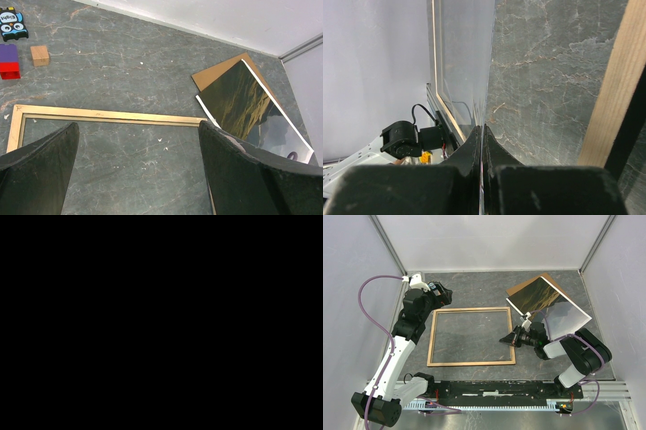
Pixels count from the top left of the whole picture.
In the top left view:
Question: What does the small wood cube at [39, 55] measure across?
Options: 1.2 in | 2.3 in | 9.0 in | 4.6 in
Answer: 1.2 in

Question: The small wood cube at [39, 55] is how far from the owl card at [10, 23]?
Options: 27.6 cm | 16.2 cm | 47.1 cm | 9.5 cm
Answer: 9.5 cm

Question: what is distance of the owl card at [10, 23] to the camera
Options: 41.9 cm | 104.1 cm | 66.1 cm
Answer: 41.9 cm

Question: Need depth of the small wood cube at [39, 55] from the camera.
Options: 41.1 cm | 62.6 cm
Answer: 41.1 cm

